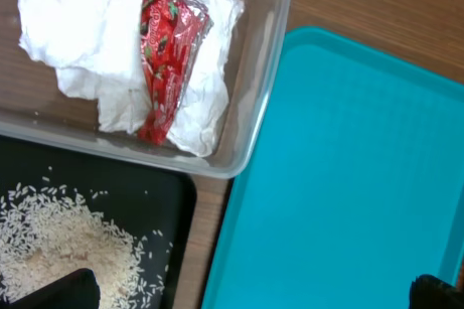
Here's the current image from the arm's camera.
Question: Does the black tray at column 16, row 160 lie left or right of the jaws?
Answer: left

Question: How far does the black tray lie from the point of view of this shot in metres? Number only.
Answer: 0.294

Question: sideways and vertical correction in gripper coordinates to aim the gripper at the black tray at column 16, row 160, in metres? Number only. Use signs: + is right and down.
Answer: [-0.217, 0.048]

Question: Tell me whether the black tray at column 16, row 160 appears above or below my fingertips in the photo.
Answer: above

